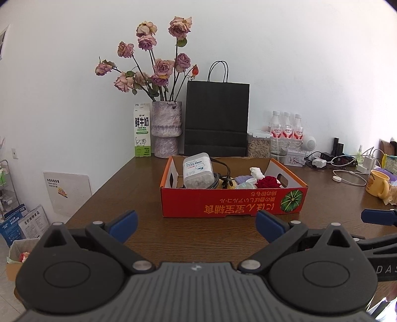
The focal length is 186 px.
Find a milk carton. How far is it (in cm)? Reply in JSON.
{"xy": [142, 130], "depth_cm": 75.2}
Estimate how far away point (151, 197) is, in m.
0.456
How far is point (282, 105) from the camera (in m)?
0.786
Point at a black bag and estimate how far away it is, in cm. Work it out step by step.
Pixel: (217, 119)
Edges: (185, 107), (248, 110)
Span in pixels = √((248 − 185)² + (110 − 107)²) = 63 px
Actual span ≈ 24.8 cm
Depth = focal length × actual span ÷ span in pixels = 186 × 24.8 ÷ 63 = 73.2 cm
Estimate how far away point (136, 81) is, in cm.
68.3
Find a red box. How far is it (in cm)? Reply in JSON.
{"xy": [231, 202], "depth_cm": 36.4}
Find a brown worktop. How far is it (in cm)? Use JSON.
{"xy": [139, 183], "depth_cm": 53.1}
